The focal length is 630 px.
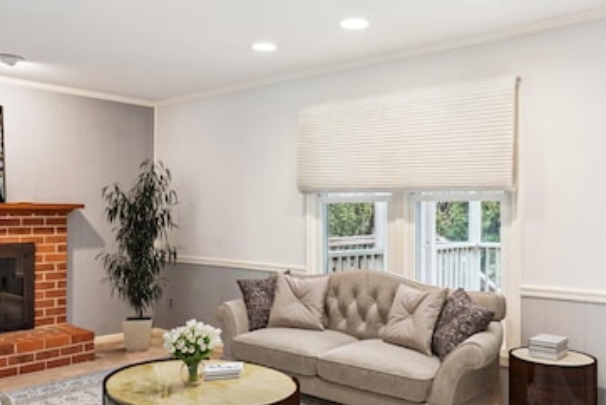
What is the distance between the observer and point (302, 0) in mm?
3584

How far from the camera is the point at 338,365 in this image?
389 centimetres

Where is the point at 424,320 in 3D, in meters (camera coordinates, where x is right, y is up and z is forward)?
(0.77, -0.75, 3.93)

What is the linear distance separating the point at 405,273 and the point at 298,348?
1.04m

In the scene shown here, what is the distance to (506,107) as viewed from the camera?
402cm

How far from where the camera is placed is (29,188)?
19.0ft

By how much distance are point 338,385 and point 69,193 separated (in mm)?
3470

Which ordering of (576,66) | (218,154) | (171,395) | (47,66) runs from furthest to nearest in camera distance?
(218,154) → (47,66) → (576,66) → (171,395)

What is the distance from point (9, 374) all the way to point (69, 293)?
3.82 feet

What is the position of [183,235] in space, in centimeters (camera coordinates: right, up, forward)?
(-124, -34, 653)

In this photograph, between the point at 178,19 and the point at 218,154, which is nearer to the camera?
the point at 178,19

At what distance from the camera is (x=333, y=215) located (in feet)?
17.3

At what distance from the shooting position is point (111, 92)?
6298 mm

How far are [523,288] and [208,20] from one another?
2.62 metres

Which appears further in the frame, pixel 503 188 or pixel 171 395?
pixel 503 188

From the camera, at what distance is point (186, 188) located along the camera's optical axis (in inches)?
255

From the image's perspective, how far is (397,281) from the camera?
4396mm

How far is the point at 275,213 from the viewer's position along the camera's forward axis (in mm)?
5601

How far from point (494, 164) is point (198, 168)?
3.24m

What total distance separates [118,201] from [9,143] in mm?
1087

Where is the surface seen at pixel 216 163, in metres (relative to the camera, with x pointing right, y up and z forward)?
(-0.84, 0.38, 6.14)

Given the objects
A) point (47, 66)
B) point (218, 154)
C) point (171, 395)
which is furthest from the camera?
point (218, 154)
